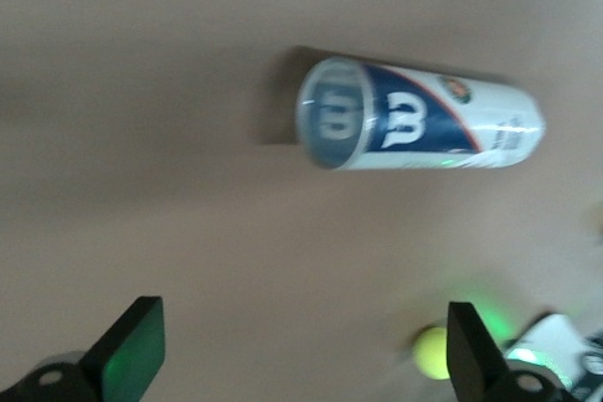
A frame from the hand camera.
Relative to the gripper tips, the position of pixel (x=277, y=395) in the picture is lower.
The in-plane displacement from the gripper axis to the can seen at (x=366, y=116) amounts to 2.9 cm right and 6.8 cm up.
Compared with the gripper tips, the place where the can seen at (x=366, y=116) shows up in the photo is higher.
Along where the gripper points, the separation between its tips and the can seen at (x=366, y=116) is 14.6 cm.
